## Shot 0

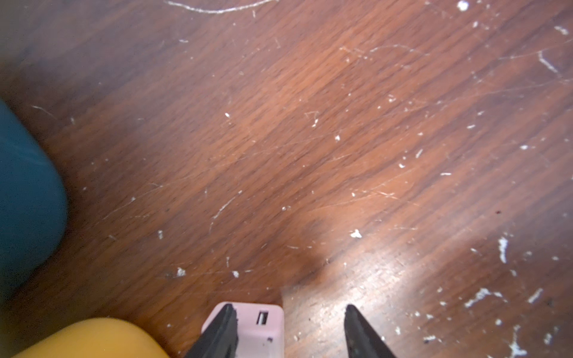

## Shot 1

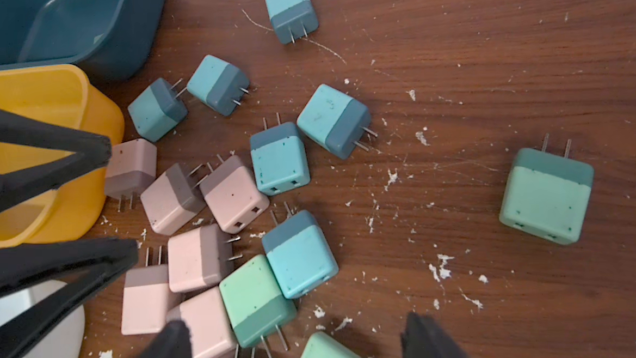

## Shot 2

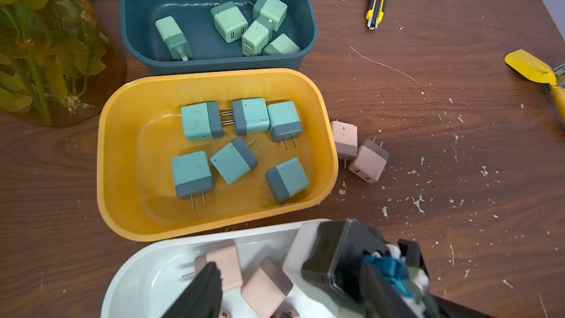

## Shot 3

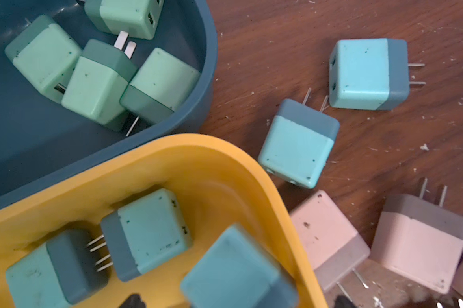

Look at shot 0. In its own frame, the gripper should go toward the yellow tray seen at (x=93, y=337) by 0.092 m to the left and 0.011 m down.
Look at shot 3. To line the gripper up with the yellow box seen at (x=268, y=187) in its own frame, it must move 0.016 m up.
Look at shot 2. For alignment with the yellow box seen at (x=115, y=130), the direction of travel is left.
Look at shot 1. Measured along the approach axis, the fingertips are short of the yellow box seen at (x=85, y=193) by 0.220 m.
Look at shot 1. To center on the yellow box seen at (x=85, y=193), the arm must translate left.
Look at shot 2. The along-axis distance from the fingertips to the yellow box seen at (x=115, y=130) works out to 0.158 m.
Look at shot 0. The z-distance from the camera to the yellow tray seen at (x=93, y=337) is 0.094 m.
